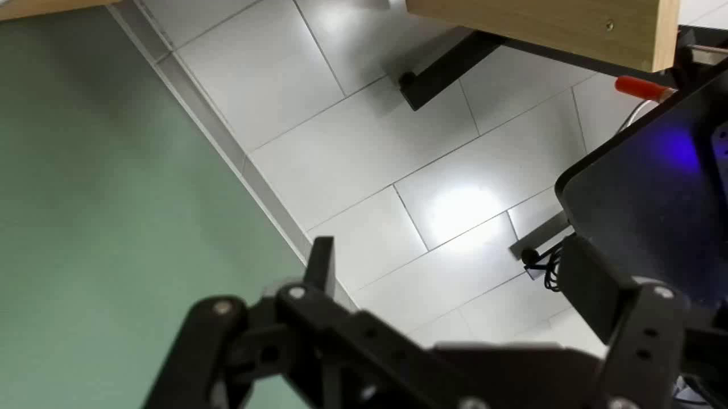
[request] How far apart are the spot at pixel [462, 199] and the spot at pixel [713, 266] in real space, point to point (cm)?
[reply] 84.8 cm
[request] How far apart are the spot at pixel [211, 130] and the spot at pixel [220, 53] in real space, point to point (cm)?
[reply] 19.7 cm
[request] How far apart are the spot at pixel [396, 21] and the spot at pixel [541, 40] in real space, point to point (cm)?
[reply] 67.5 cm
